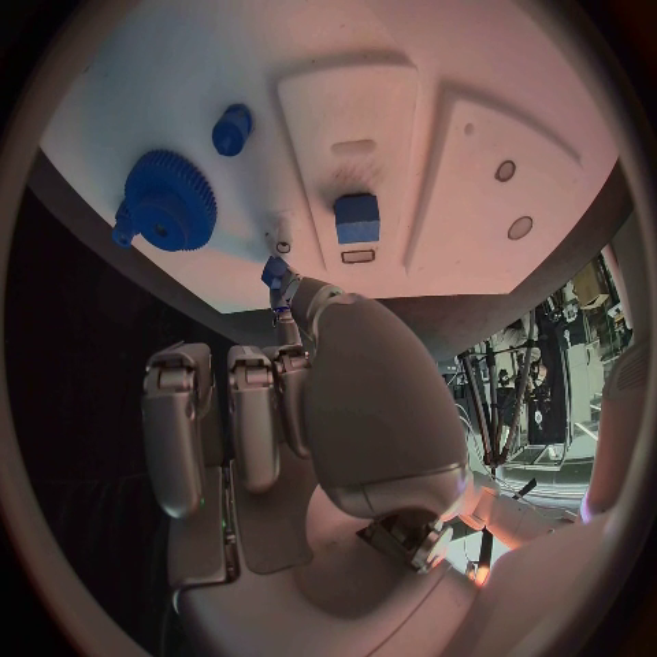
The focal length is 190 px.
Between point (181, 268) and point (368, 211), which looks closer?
point (368, 211)

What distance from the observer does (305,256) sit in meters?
0.140

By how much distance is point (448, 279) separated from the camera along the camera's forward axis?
154 millimetres

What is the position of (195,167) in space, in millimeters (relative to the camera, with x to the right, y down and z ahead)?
(-68, -68, 69)

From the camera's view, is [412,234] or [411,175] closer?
[411,175]

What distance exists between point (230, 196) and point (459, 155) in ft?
0.402

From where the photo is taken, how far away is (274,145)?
6.8cm

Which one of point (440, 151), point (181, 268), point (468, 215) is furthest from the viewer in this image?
point (181, 268)

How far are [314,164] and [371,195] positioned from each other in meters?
0.032

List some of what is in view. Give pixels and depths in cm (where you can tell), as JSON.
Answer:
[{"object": "board", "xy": [178, 82]}, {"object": "short blue peg", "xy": [230, 130]}, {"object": "blue block", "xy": [356, 218], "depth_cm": 8.3}, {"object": "blue gear", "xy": [169, 205], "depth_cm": 6.7}]

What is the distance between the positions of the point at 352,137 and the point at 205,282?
0.574 ft

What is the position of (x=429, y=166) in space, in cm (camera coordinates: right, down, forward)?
(5.2, -6.5, 7.0)

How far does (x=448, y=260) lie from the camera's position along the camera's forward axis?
12.9cm

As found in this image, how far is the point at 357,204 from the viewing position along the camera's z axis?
0.275ft

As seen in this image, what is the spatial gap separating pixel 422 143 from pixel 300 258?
10.5 cm

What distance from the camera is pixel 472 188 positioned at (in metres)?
0.071

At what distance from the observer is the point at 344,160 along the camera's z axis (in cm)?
7.1

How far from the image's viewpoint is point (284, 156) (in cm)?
7.3
